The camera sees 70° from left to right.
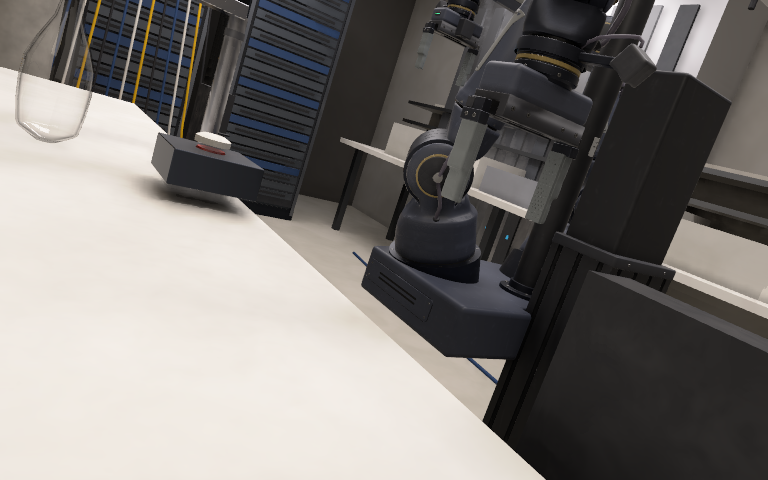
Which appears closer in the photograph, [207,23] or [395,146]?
[207,23]

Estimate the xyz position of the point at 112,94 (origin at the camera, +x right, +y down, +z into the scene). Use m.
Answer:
(-1.948, -1.044, 3.935)

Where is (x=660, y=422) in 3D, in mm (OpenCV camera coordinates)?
(187, 124, 371)

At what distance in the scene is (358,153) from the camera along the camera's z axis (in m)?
5.11

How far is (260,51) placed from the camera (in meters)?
4.38

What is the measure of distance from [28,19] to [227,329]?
3105 millimetres

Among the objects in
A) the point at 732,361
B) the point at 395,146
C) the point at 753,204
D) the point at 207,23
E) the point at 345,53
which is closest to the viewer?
the point at 732,361

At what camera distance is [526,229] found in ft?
13.30

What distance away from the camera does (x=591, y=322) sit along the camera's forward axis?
42.5cm

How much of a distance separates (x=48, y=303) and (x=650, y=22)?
12.813ft

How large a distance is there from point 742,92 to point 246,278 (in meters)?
3.85

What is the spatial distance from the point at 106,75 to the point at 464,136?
161.87 inches

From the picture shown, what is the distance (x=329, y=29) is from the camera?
15.058ft

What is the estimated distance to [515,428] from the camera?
84.2cm

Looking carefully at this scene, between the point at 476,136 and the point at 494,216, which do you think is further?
the point at 494,216

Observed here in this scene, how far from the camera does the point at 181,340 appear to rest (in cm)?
38.9

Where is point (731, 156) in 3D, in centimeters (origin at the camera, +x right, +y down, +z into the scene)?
(216.6, -52.1, 342.0)

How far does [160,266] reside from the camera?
1.684 ft

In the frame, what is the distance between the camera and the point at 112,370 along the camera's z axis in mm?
327

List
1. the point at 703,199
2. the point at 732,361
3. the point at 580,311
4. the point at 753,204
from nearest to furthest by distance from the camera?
the point at 732,361, the point at 580,311, the point at 753,204, the point at 703,199

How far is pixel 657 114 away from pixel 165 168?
67.9 centimetres

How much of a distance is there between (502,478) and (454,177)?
0.856 ft

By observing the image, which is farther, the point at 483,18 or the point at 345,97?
the point at 345,97
